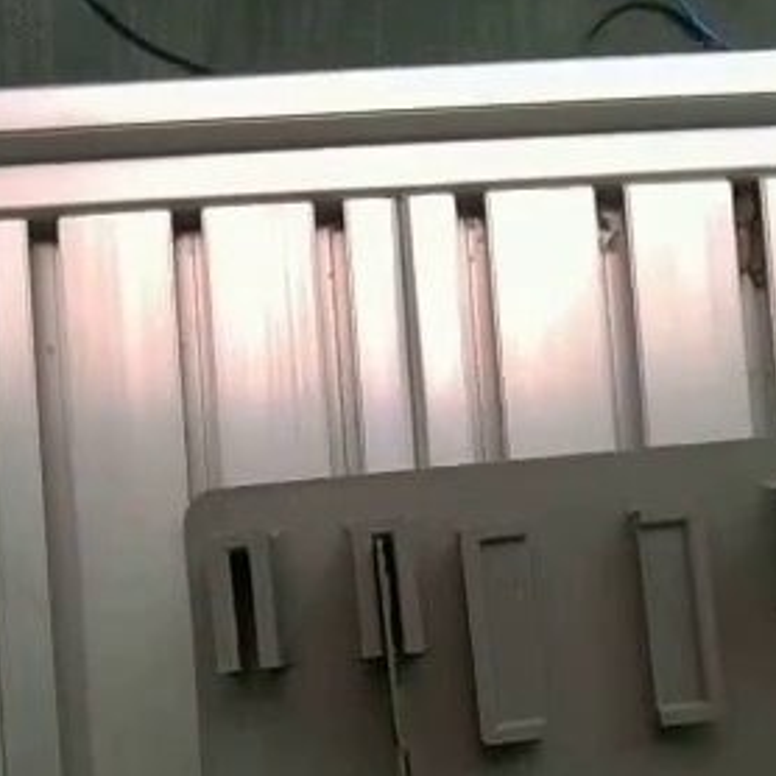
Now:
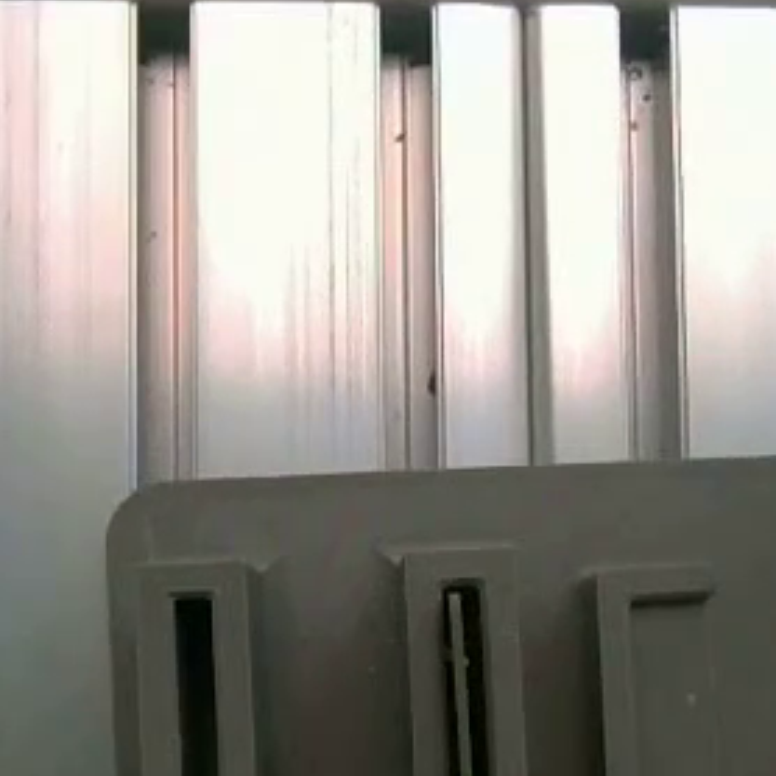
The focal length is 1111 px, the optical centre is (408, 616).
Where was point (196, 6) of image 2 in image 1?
[205, 210]
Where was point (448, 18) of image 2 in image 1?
[353, 207]
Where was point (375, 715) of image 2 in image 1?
[336, 615]
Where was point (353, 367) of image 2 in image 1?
[309, 413]
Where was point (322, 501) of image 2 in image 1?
[298, 494]
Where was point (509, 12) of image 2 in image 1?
[389, 201]
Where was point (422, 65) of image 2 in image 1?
[341, 231]
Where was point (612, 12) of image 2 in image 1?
[450, 197]
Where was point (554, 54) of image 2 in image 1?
[417, 222]
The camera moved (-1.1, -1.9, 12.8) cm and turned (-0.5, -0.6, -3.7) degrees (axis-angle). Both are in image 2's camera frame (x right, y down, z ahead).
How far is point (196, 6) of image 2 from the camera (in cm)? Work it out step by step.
In image 1: (205, 210)
Lens distortion: small
Without the rotation = (205, 210) rotated by (0.5, 0.6, 3.7) degrees = (243, 188)
Disparity in y = 188 - 6 = 182 px
Pixels from centre = 188 - 616 = -428 px
Depth = (focal length × move down - pixels from centre × move ahead) / disparity = (1111 × (-1.9) - (-428) × 12.8) / 182 = (-2110.9 - (-5478.4)) / 182 = 3367.5 / 182 = 18.5 cm
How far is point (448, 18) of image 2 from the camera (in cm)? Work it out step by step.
In image 1: (353, 207)
Lens distortion: small
Without the rotation = (353, 207) rotated by (0.5, 0.6, 3.7) degrees = (391, 194)
Disparity in y = 194 - 18 = 176 px
Pixels from centre = 194 - 616 = -422 px
Depth = (focal length × move down - pixels from centre × move ahead) / disparity = (1111 × (-1.9) - (-422) × 12.8) / 176 = (-2110.9 - (-5401.6)) / 176 = 3290.7 / 176 = 18.7 cm
